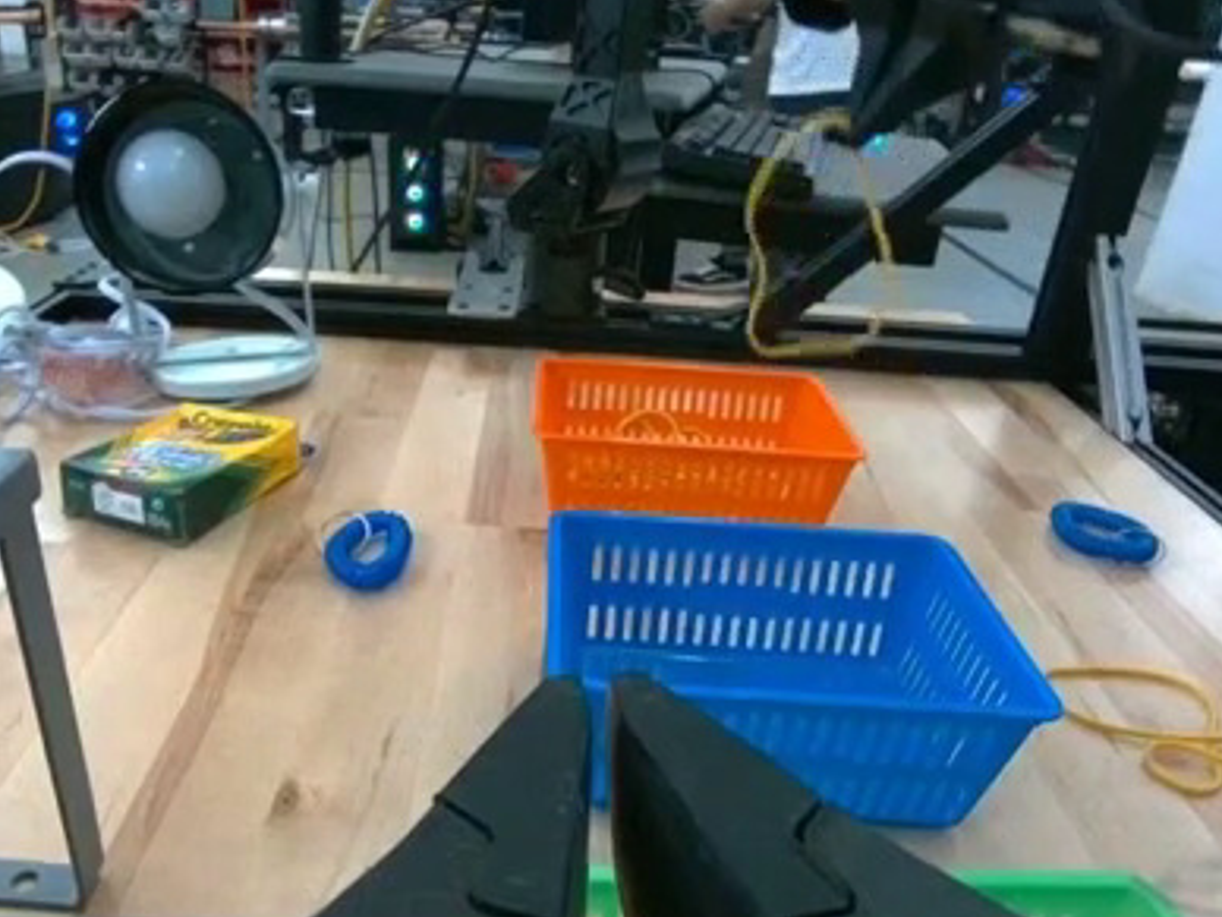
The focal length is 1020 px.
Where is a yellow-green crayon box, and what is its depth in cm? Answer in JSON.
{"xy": [171, 477], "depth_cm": 46.8}
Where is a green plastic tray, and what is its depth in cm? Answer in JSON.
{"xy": [1088, 899], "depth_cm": 23.5}
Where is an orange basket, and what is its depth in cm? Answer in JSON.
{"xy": [656, 442], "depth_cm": 46.0}
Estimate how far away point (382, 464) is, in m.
0.554
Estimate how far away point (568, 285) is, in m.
0.734
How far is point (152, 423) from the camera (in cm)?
53.1
